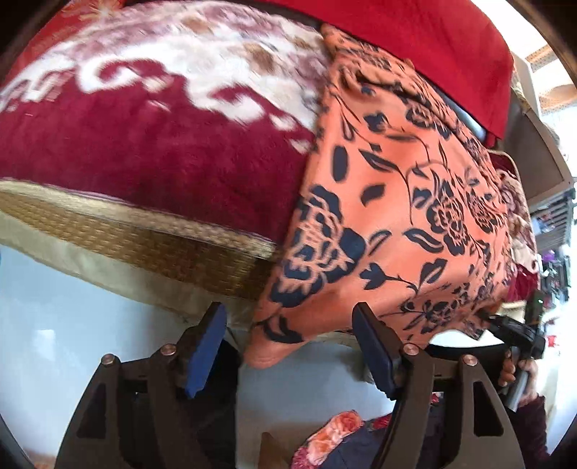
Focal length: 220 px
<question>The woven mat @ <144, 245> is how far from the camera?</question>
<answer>12.7 cm</answer>
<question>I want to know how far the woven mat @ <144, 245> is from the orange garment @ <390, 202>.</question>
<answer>16.5 cm</answer>
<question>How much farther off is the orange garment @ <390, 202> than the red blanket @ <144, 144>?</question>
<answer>3.6 cm</answer>
